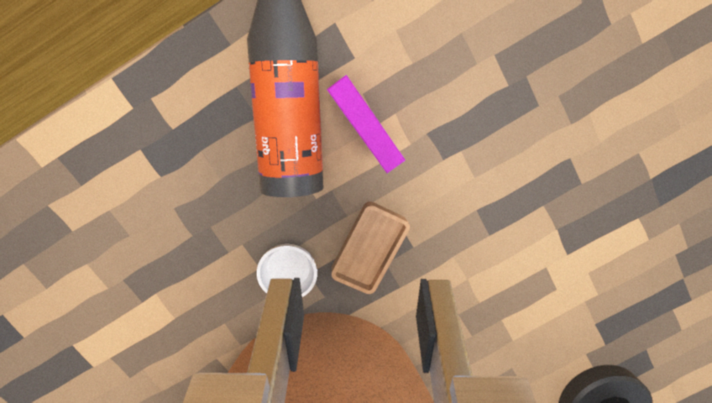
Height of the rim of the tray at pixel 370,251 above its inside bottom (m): 0.011m
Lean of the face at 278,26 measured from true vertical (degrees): 69 deg
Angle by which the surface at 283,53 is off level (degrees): 7 deg
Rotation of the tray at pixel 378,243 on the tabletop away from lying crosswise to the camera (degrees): 63 deg
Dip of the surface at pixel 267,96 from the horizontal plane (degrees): 25 deg
